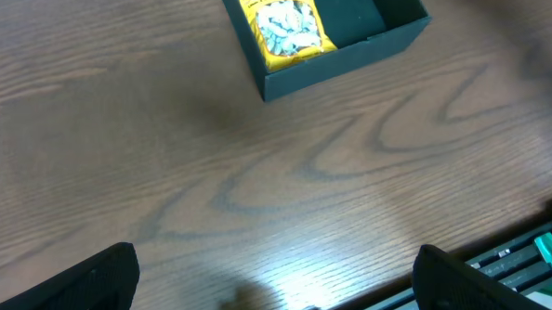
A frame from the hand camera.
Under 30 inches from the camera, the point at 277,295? Yes
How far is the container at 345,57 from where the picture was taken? 343 millimeters
